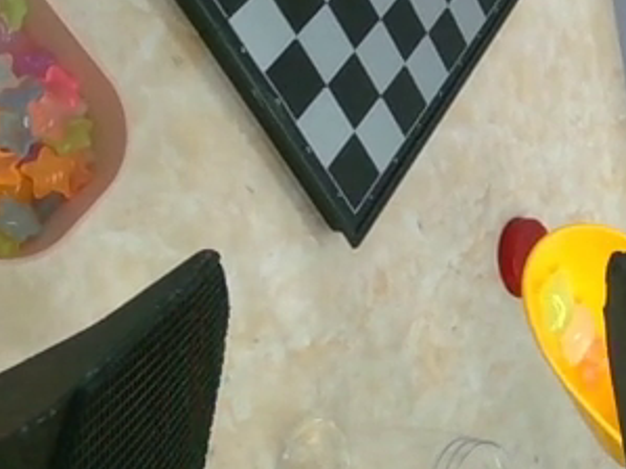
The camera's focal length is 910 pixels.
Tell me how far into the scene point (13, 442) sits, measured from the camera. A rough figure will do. 8 cm.
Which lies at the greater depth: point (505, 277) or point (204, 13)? Point (505, 277).
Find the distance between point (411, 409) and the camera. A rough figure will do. 62 cm.
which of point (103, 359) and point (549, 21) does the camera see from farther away Point (549, 21).
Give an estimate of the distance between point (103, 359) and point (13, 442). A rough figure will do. 2 cm.
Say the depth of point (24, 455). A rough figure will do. 8 cm.
